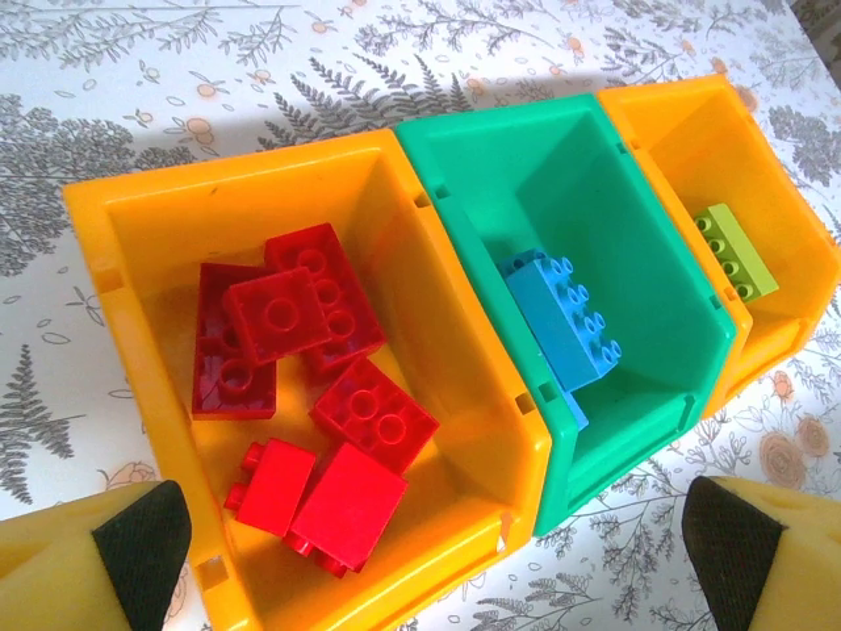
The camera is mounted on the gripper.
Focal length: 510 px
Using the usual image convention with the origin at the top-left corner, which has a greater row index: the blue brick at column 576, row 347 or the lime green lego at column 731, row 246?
the blue brick

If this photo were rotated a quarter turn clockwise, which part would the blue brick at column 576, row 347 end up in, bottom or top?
bottom

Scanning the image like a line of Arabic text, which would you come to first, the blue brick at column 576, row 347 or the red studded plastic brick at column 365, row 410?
the blue brick

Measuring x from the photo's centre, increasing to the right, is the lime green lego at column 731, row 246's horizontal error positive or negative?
positive

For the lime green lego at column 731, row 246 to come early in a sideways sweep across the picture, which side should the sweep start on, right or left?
right

